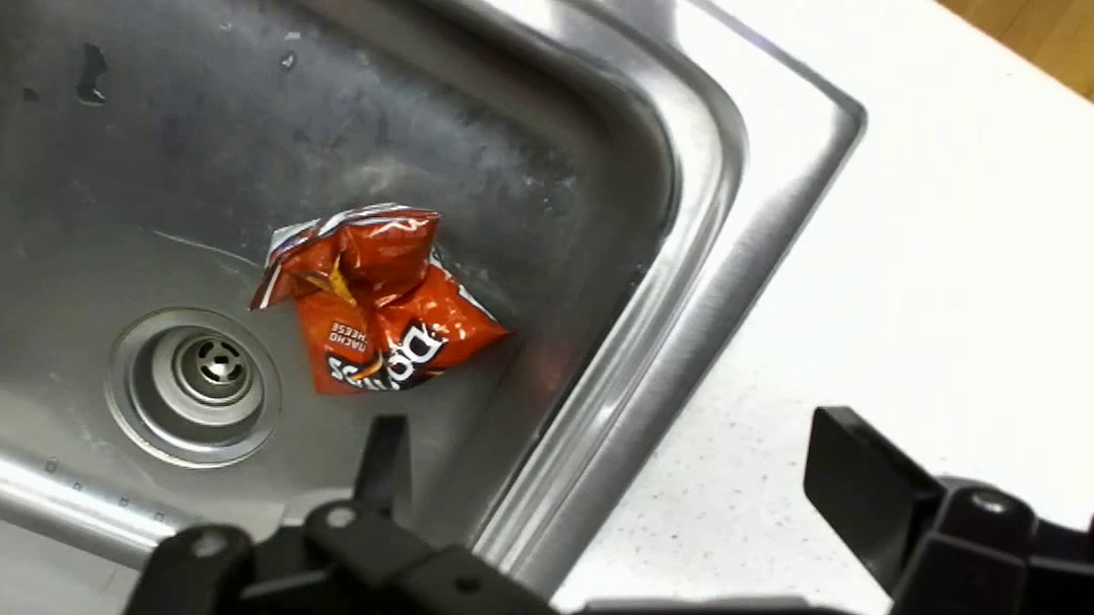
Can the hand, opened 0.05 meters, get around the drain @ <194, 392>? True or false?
false

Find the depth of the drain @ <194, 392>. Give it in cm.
Roughly 53.3 centimeters from the viewpoint.

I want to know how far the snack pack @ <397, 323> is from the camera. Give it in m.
0.422 meters, roughly.

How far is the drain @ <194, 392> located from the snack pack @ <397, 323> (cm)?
Approximately 19.7 centimeters.

